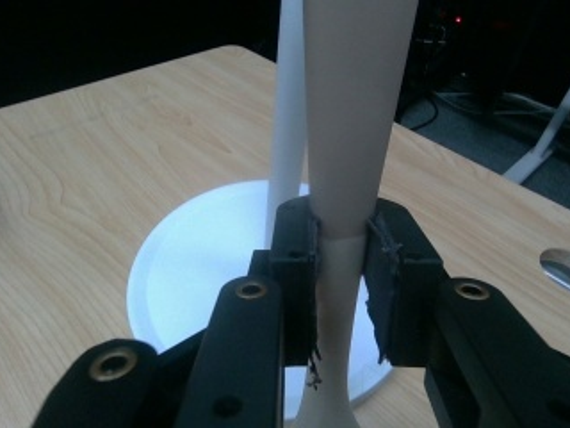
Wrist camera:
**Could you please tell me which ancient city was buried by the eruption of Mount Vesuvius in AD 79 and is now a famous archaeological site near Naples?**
The city was Pompeii.

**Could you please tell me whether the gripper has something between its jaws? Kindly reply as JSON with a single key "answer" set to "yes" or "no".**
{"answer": "yes"}

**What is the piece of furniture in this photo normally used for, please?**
Putting things on or working at

**Guess how far the spot at 43,189 is from the lens. In mm, please. Reply in plain English.**
The spot at 43,189 has a depth from the camera of 361 millimeters.

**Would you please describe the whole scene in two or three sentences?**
A dark two-jawed gripper is holding a smooth, pale beige object that is narrow in the middle and flares toward the bottom. Behind it, a white upright piece and a round white disc can be seen on a light wood-grain table. The background is mostly dark, with some cables and a small red light at the upper right.

**From the viewpoint of this shot, is the point at 351,115 under 31 millimeters away?**
No

